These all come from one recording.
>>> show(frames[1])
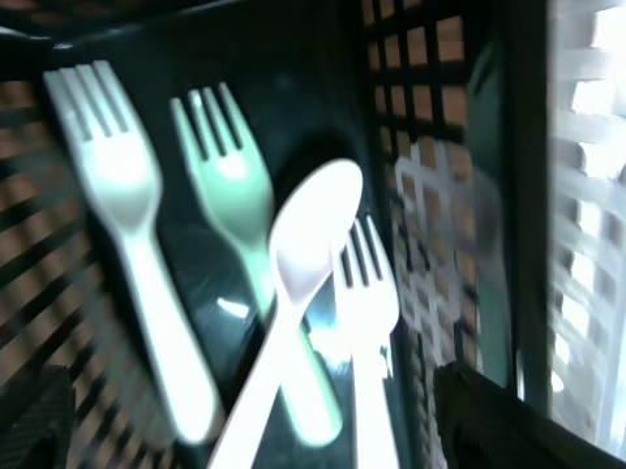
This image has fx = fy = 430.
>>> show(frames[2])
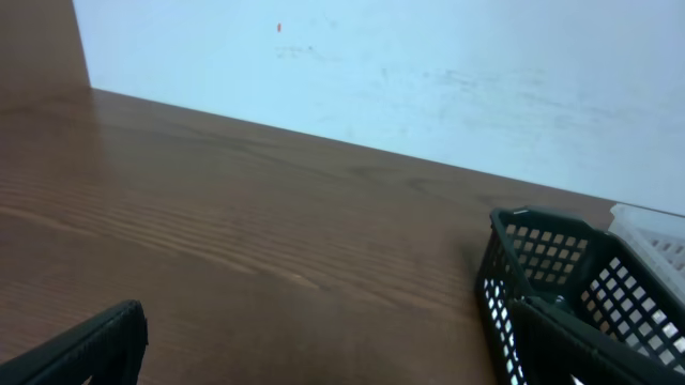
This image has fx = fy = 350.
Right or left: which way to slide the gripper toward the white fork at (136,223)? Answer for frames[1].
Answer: left
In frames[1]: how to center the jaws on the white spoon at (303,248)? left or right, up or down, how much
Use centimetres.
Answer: right 1.1 cm, up 0.3 cm
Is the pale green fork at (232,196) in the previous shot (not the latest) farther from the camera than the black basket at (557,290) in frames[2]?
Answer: nope
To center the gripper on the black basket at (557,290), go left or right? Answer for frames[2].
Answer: right
